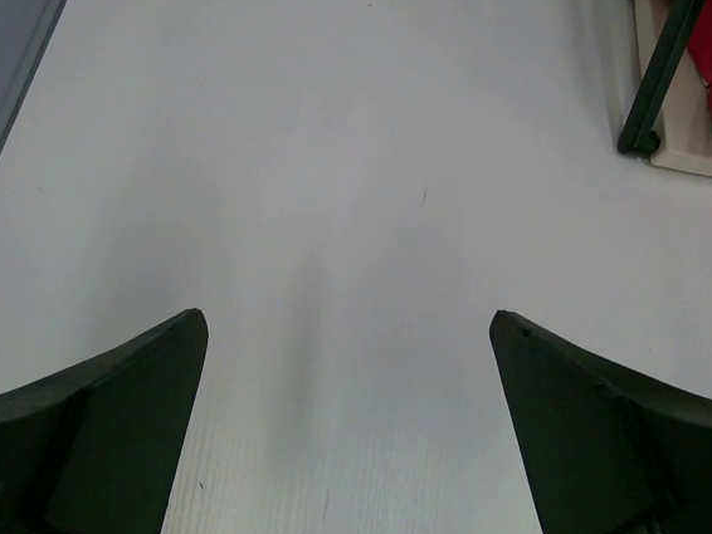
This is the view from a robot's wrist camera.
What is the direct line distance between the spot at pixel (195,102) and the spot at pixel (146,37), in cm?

8.1

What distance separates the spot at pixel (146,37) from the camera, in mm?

426

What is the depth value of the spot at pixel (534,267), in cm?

39.9

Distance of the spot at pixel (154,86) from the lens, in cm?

41.1

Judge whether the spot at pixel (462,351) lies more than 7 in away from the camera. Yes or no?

yes

